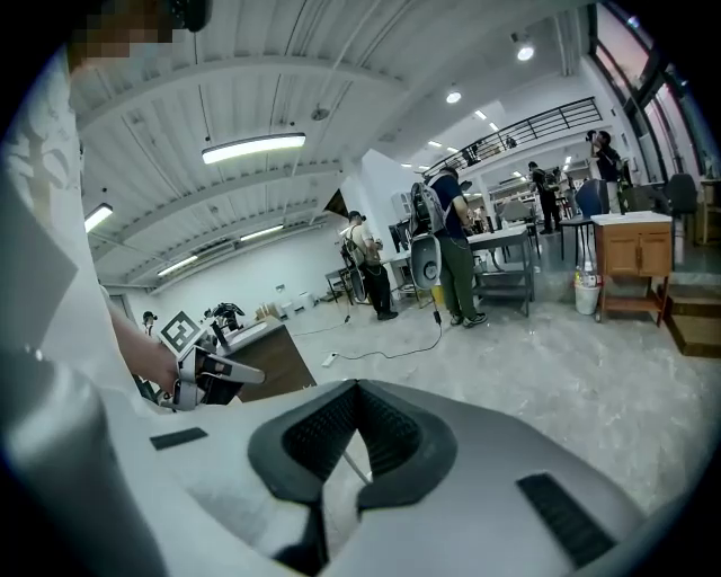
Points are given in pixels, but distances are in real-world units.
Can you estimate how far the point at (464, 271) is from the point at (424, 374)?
~0.90 m.
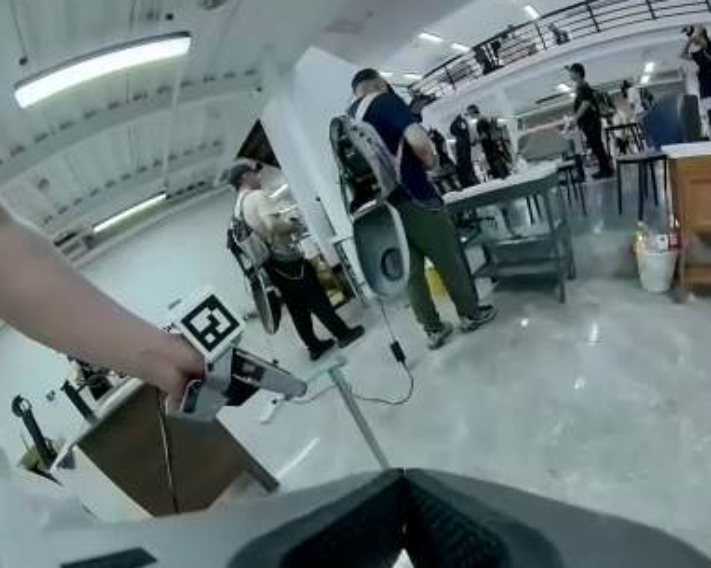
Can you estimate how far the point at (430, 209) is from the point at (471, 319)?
~0.68 m.
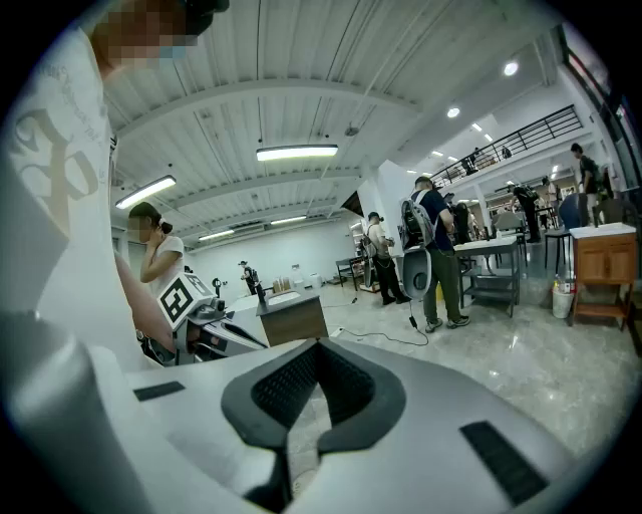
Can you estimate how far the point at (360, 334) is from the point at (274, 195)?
~3.52 m.
